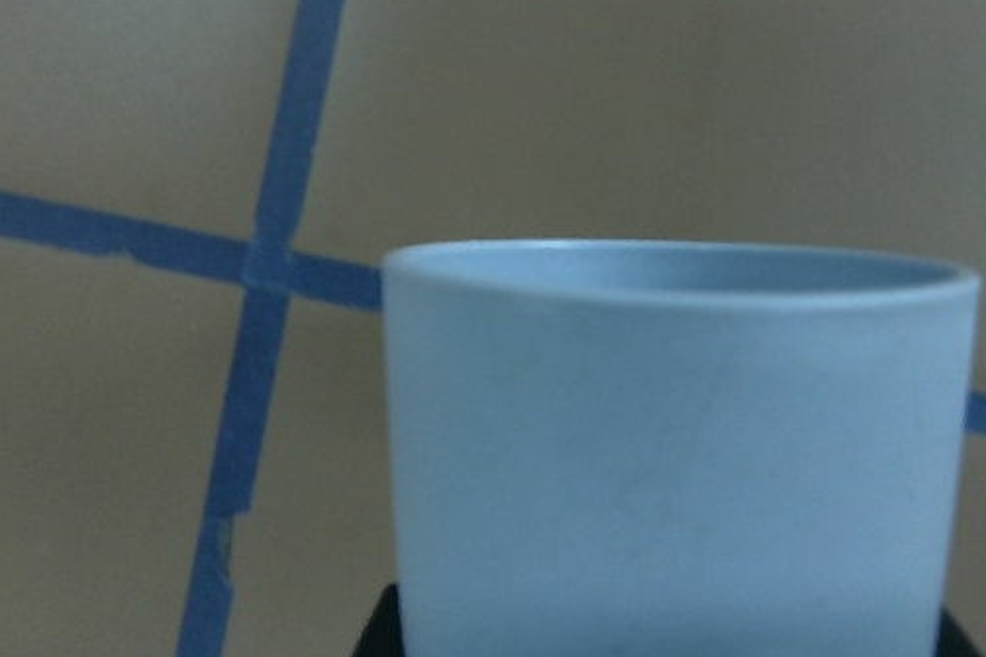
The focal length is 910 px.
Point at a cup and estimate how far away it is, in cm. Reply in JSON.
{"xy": [675, 454], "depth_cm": 10.0}
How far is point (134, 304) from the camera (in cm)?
20.2
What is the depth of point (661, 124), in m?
0.213
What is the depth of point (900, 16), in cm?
21.8
